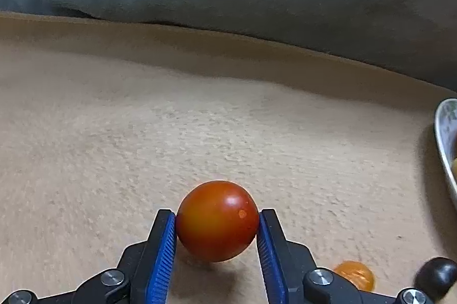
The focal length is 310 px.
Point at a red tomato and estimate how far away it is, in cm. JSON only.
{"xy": [218, 216], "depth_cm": 10.6}
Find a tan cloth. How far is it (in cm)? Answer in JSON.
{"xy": [12, 150], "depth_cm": 13.7}
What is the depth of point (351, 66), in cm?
22.7
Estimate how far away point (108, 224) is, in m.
0.130
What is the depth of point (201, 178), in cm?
15.6
